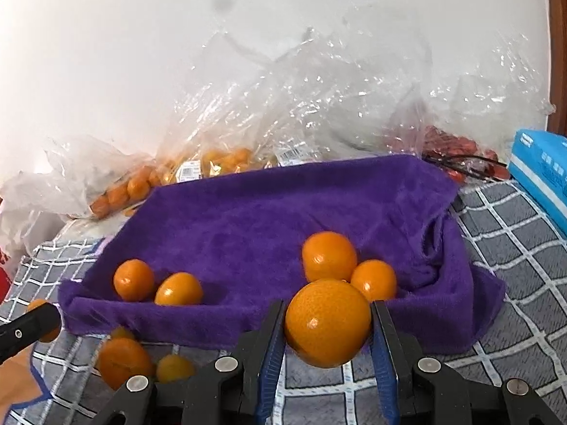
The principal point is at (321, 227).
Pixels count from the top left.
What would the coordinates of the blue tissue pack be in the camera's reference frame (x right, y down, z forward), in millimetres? (215, -51, 208)
